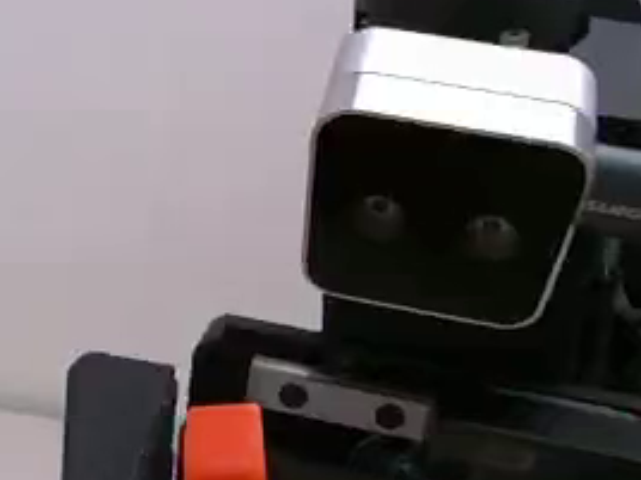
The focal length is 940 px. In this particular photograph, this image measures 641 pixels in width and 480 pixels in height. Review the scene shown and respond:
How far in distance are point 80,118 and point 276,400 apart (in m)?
0.757

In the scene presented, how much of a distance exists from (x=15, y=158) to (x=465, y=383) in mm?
799

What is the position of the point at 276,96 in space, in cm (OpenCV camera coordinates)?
(-4.3, -13.2, 89.5)

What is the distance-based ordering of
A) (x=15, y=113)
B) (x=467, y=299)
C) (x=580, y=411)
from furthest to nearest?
(x=15, y=113)
(x=580, y=411)
(x=467, y=299)

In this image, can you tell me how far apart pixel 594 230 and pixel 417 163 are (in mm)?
36

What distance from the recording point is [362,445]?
18.7 centimetres

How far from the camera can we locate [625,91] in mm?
155

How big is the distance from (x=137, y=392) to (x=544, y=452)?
7.5cm

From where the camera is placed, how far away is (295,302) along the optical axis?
0.957 metres

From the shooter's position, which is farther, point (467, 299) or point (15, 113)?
point (15, 113)

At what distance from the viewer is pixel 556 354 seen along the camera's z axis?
0.618 feet

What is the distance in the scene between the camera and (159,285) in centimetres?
95.0

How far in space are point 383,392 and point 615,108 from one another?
6.8 centimetres

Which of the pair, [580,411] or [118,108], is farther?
[118,108]

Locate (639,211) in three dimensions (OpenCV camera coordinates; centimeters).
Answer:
(5.0, -0.4, 15.4)

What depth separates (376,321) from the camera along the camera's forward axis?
0.191 metres

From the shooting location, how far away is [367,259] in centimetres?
15.6

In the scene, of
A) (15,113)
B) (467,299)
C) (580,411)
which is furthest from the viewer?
(15,113)

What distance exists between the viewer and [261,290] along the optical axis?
37.53 inches

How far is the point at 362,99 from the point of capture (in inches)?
5.52

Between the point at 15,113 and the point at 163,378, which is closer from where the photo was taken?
the point at 163,378

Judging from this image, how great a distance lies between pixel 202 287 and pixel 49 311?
0.165 meters

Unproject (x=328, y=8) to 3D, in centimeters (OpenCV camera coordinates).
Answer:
(0.5, -20.6, 87.1)
